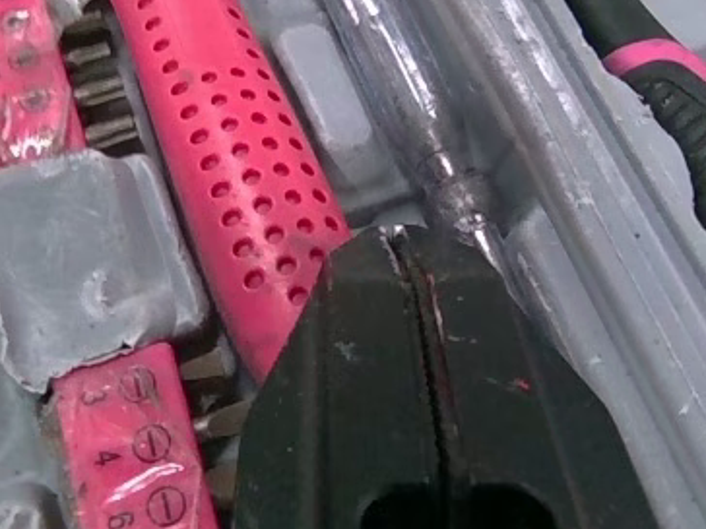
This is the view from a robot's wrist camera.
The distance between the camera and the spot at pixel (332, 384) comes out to 2.6 in.
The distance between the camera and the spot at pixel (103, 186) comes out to 4.2 in.
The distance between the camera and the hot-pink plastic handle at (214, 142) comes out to 4.2 in.
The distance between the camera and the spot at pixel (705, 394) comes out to 4.1 in.
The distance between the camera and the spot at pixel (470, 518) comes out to 2.3 in.
